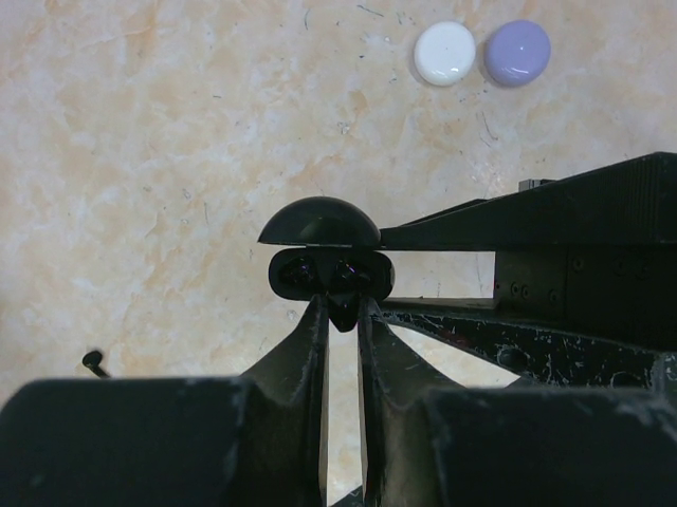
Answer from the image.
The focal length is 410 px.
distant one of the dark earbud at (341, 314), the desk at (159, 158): The desk
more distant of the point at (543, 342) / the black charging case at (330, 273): The black charging case at (330, 273)
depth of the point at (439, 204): 0.356m
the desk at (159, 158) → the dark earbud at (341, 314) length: 0.305m
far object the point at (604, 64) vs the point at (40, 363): The point at (40, 363)
